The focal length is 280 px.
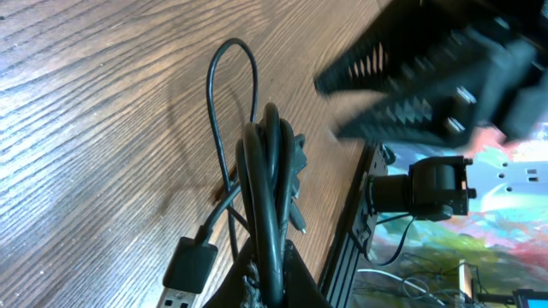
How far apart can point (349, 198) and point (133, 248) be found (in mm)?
346

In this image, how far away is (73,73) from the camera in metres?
0.190

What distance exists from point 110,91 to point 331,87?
16.3 cm

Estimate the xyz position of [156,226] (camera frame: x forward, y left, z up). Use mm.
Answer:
(221, 94, -57)

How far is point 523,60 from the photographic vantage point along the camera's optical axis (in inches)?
5.10

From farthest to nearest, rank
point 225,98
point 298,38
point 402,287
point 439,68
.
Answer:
point 402,287, point 298,38, point 225,98, point 439,68

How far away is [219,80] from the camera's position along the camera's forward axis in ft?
0.959

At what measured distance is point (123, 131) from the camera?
0.212 metres

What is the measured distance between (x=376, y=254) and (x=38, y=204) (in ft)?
5.867

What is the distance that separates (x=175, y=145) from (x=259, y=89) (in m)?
0.140

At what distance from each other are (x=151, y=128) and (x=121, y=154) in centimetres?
3.3

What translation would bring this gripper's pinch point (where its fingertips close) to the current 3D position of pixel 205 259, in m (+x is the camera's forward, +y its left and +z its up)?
(0.099, 0.047, -0.040)

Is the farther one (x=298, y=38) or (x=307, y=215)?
(x=298, y=38)

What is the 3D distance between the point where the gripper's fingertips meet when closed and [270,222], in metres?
0.031

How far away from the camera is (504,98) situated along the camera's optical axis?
14.4 centimetres

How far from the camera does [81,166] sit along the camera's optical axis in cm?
18.7

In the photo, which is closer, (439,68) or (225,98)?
(439,68)

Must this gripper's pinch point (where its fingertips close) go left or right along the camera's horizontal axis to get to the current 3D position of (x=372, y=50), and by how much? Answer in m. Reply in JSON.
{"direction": "right", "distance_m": 0.063}

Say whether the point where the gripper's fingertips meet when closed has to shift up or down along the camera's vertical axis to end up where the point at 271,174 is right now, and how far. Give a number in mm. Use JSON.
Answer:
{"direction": "up", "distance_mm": 28}

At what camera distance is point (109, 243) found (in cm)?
19.3

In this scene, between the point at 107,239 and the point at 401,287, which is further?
the point at 401,287

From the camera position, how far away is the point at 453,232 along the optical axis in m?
1.295

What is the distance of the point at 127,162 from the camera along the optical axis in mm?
210

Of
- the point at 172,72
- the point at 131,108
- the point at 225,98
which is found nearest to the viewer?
the point at 131,108

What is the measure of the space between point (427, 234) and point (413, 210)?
1178 millimetres

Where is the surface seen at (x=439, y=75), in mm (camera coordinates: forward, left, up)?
(136, -81, 39)

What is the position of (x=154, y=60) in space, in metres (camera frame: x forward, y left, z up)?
(0.239, 0.104, 0.081)
